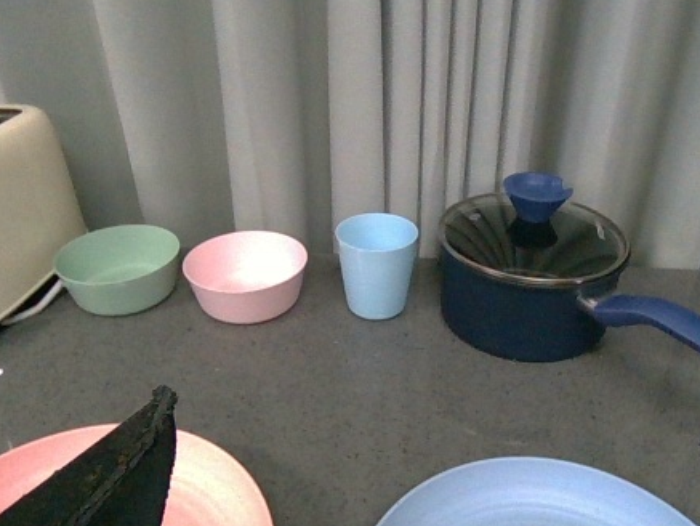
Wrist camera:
1. The spot at 465,369: less than 9 inches from camera?
1: Yes
2: No
2
2. What's nearer the camera in this picture, the spot at 56,186 or the spot at 617,443?
1: the spot at 617,443
2: the spot at 56,186
1
3. So how far is the spot at 287,76 from the spot at 56,186?
1: 7.4 inches
2: 10.5 inches
2
4. Range to the spot at 233,53?
1: 24.0 inches
2: 3.7 inches
3: 6.9 inches
4: 12.8 inches
1
5. Let me know the depth of the spot at 651,270.
1: 95.0 inches
2: 26.4 inches
3: 50.1 inches
2
6. What's the range from the camera to the spot at 287,76?
1: 25.0 inches
2: 15.8 inches
1
7. How far is the spot at 204,2 from me, looking through this camera?
1: 70.4 inches
2: 41.6 inches
3: 24.6 inches
4: 14.5 inches
3
8. Measure how far the spot at 204,2 and the spot at 465,369 are from each other.
1: 16.8 inches
2: 8.4 inches
3: 33.3 inches
4: 4.2 inches
1
